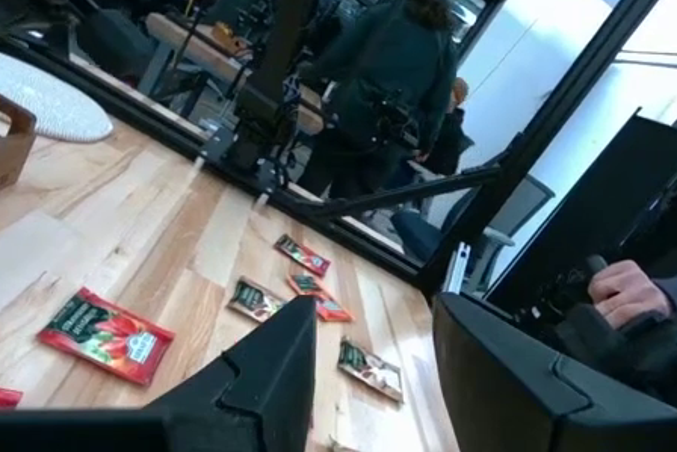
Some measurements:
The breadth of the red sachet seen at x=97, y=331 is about 2.9 inches.
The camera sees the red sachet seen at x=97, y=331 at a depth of 12.9 inches.
